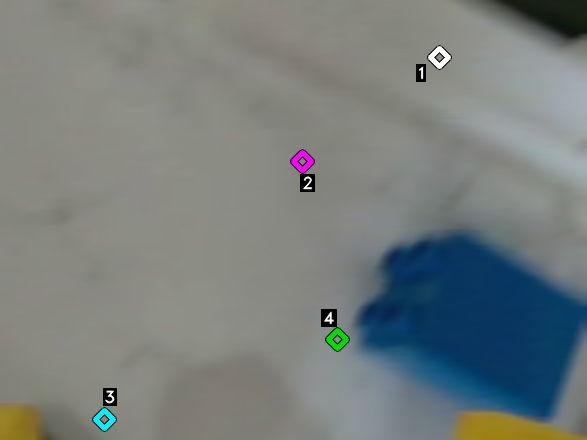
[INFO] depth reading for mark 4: 20 centimeters.
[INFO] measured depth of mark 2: 20 centimeters.
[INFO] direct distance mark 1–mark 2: 5 centimeters.
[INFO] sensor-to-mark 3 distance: 18 centimeters.
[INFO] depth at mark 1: 18 centimeters.
